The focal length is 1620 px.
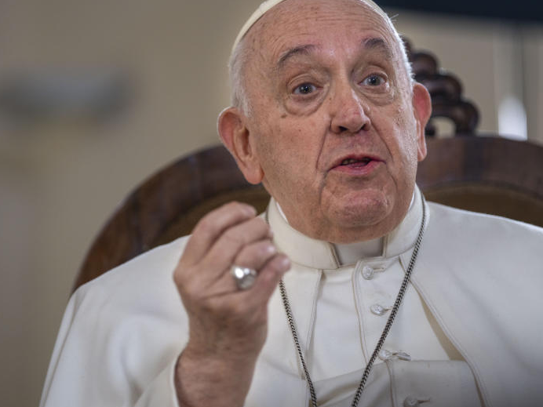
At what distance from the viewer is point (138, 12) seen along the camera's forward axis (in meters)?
10.0

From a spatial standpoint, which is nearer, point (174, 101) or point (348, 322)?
point (348, 322)

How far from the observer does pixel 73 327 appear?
12.7ft

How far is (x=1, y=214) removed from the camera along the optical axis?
375 inches

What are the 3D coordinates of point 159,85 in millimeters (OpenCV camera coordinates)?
(-678, -719, 9855)

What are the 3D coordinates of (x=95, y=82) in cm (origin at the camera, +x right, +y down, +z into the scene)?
(-107, -73, 986)

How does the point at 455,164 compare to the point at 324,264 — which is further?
the point at 455,164

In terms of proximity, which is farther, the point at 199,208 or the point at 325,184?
the point at 199,208

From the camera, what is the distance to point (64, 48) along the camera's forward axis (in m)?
10.00

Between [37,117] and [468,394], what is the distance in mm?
6754

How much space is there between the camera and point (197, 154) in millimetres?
5118

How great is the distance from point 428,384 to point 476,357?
0.65 ft

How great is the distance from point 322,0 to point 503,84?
488 cm

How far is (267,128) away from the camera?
12.4ft

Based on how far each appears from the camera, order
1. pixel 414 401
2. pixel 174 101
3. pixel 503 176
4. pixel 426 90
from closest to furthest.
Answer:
pixel 414 401, pixel 426 90, pixel 503 176, pixel 174 101

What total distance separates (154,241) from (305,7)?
133cm

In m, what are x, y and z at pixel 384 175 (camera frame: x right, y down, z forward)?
(0.24, -0.06, 3.52)

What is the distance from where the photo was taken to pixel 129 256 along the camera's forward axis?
15.7 feet

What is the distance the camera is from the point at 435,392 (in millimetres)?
3449

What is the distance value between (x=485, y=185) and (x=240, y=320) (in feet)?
7.73

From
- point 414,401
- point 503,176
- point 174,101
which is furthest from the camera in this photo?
point 174,101

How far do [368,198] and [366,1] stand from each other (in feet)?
2.31

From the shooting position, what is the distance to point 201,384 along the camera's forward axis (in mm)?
2996
